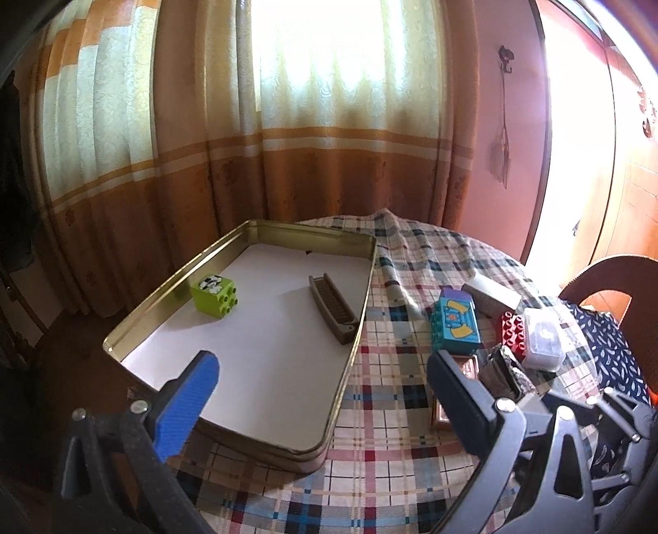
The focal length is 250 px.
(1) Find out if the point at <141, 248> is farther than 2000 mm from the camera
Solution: Nope.
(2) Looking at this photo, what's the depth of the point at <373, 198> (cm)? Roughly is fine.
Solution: 69 cm.
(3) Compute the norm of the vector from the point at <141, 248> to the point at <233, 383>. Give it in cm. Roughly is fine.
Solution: 91 cm.
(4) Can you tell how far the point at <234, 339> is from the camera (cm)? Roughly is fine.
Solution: 23 cm.
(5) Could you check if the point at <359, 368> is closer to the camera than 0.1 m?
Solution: Nope.
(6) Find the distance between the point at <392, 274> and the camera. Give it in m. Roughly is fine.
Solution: 0.33 m.
